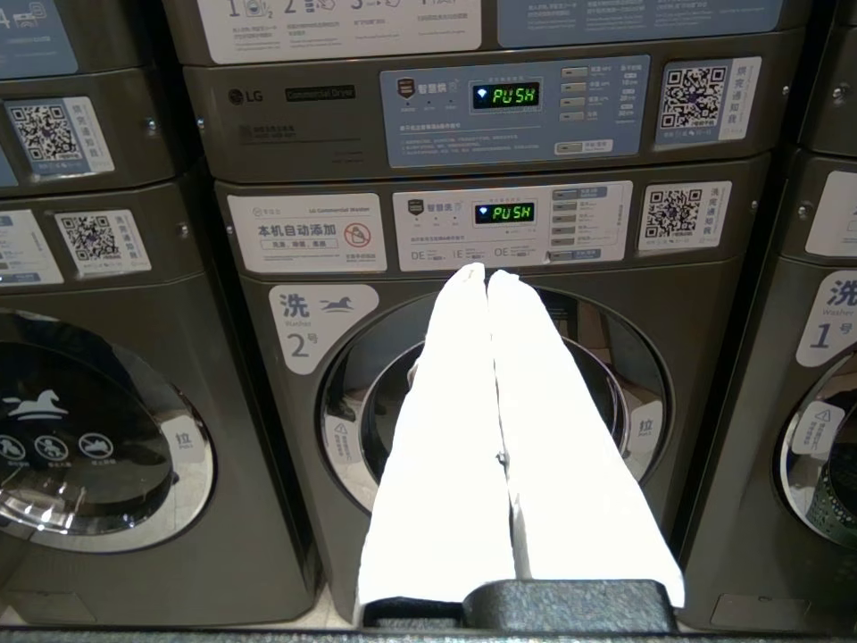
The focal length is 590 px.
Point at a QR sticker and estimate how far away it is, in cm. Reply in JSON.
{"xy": [100, 233], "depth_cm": 74.7}
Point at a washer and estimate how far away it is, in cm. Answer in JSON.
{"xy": [61, 416], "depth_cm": 94.2}
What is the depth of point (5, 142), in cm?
67.6
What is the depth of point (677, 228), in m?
0.725
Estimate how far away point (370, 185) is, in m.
0.691
